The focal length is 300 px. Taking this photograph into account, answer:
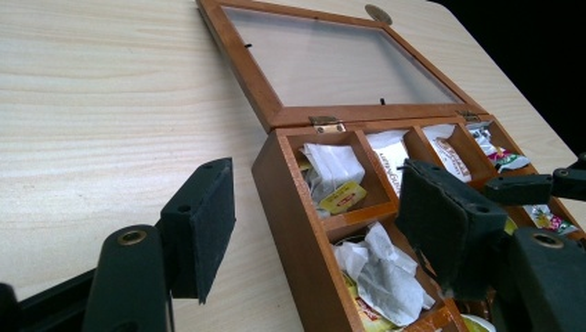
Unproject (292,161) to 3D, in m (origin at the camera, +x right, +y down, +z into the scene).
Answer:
(0.000, -0.003, 0.177)

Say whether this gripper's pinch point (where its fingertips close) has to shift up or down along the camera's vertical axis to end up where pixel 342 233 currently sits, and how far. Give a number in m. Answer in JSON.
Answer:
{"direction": "down", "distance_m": 0.032}

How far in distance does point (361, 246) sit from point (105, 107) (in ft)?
0.631

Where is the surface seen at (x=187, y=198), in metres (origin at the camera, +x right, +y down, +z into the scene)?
(-0.027, 0.008, 0.076)

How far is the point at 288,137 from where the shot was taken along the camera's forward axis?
188 mm

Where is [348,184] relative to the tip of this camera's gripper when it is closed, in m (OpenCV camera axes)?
(0.026, 0.004, 0.076)

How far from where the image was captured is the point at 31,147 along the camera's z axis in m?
0.173

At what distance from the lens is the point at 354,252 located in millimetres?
171

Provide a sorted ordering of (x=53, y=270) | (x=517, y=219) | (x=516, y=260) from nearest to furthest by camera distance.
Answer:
1. (x=516, y=260)
2. (x=53, y=270)
3. (x=517, y=219)

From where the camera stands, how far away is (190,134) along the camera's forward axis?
218mm

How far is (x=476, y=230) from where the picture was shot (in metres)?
0.069

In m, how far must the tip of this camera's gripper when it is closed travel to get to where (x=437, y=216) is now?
0.044

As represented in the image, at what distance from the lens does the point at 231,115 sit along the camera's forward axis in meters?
0.243

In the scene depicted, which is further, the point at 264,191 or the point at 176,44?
the point at 176,44

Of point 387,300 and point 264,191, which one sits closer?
point 387,300

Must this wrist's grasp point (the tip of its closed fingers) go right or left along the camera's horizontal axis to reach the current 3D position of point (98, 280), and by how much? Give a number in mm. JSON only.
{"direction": "left", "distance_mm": 45}

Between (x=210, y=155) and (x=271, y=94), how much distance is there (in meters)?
0.061

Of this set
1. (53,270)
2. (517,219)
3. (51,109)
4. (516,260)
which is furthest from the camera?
(517,219)

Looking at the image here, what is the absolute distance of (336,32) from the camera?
35.7cm

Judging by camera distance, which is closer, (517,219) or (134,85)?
(134,85)

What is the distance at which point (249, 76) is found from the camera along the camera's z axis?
0.718 feet

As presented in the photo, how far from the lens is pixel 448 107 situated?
0.294 meters

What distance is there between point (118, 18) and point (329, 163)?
21.9 centimetres

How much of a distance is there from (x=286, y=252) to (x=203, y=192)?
119mm

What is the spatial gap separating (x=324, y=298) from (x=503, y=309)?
104mm

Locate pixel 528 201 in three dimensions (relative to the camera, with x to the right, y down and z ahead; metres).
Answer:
(0.168, 0.025, 0.211)

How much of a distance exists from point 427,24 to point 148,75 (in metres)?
0.490
